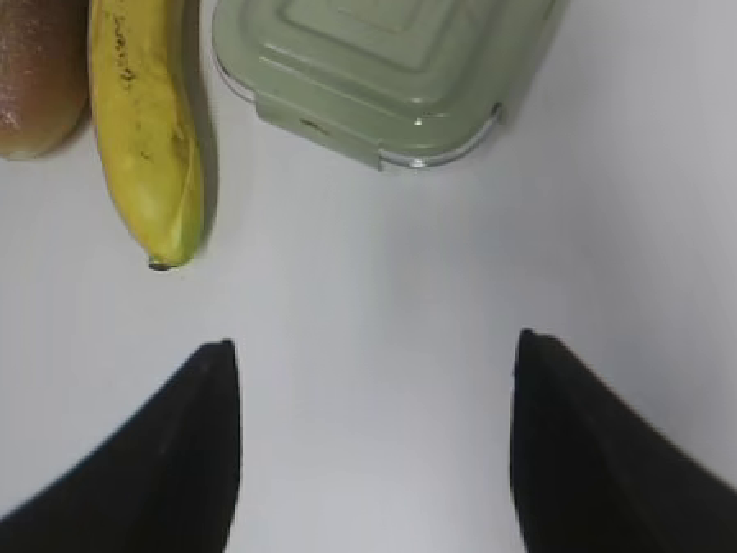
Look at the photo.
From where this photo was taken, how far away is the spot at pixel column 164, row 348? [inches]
approximately 12.0 inches
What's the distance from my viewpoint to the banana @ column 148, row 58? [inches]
approximately 11.4 inches
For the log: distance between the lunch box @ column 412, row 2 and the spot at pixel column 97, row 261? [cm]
approximately 15.7 centimetres
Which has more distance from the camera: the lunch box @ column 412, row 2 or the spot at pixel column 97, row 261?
the spot at pixel column 97, row 261
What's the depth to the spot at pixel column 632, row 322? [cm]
approximately 28.4 centimetres
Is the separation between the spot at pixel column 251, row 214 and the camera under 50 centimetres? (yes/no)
yes
